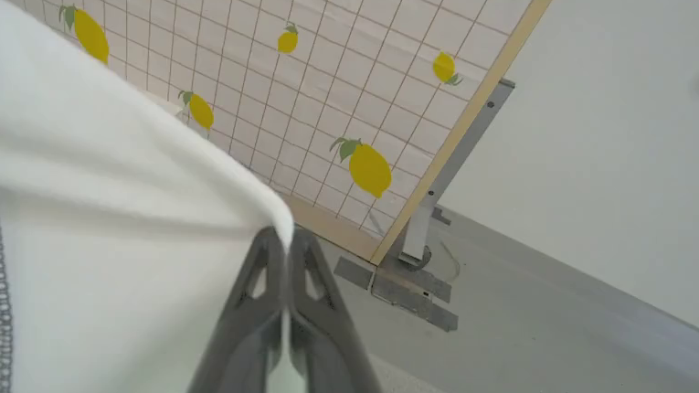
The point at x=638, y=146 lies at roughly 0.828m from the camera.
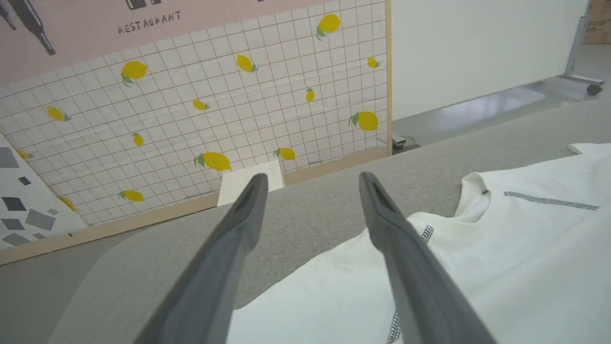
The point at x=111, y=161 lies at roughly 0.785m from the camera.
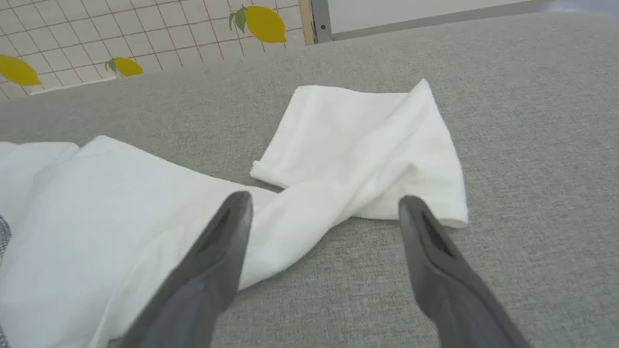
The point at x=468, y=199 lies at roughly 0.188m from the camera.
